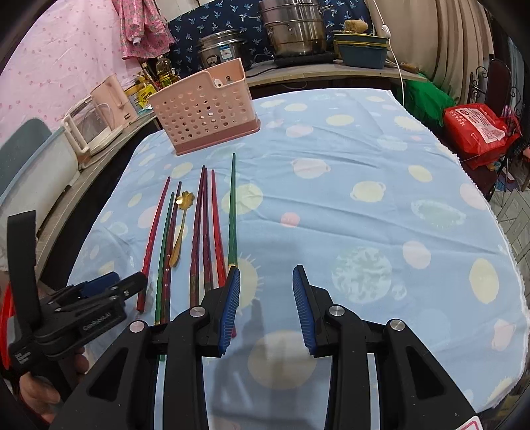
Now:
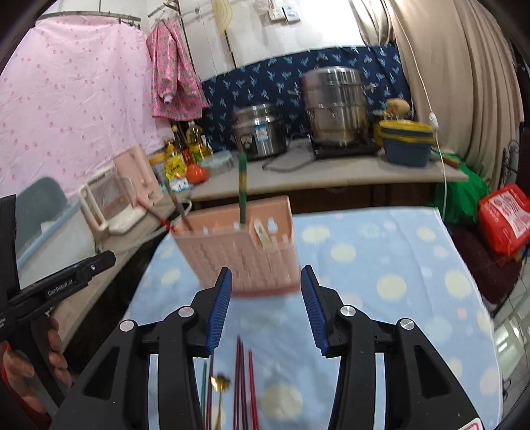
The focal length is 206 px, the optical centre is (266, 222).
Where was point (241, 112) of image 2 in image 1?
[206, 38]
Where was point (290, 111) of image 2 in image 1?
[254, 37]
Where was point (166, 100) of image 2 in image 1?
[134, 42]
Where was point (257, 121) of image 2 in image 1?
[221, 43]
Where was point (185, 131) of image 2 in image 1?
[154, 66]
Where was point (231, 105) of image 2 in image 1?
[196, 37]
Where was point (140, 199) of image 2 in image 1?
[117, 121]
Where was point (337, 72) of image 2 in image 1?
out of view
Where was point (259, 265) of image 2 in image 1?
[219, 105]
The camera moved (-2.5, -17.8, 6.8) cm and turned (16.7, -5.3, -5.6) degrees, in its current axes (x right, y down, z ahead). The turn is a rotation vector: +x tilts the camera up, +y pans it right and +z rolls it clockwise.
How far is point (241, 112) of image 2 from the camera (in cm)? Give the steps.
Match in image 1: (206, 38)
Lens distortion: too large to triangulate
Depth by eye ≈ 83.8 cm
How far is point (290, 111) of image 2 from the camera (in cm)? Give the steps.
Match in image 1: (254, 37)
Lens distortion: too large to triangulate
Depth by eye ≈ 103.8 cm
